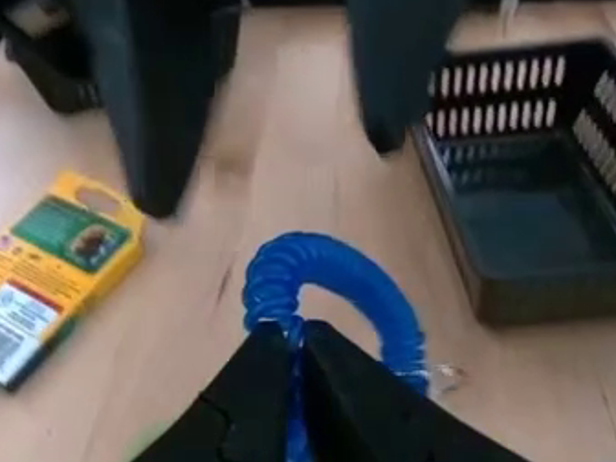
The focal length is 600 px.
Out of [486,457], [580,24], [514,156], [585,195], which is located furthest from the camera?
[580,24]

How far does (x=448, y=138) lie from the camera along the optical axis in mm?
354

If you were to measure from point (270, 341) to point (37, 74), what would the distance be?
33.0 centimetres

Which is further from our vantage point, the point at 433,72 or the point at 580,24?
the point at 580,24

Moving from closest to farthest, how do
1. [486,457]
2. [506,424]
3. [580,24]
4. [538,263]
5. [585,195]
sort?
[486,457]
[506,424]
[538,263]
[585,195]
[580,24]

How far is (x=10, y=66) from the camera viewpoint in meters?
0.441

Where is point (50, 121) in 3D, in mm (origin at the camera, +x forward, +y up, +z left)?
(388, 74, 175)

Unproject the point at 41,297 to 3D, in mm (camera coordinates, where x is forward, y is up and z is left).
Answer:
(272, -32, 128)

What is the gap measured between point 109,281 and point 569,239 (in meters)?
0.228

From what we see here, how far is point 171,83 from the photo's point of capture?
12.5 centimetres

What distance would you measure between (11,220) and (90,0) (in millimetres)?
239

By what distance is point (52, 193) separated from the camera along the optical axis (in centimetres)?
31.9

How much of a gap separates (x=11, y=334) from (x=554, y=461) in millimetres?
233

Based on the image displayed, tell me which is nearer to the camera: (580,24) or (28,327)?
(28,327)

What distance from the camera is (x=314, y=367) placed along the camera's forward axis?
89 mm

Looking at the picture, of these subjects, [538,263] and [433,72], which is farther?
[538,263]

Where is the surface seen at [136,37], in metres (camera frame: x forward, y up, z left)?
(0.118, 0.039, 0.035)

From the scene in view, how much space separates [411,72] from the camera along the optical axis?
9.7 centimetres

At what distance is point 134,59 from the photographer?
4.55 inches

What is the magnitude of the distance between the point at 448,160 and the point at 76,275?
0.213 metres

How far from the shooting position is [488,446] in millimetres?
65

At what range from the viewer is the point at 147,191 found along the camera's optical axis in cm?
10.8

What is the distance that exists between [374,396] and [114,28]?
0.294ft
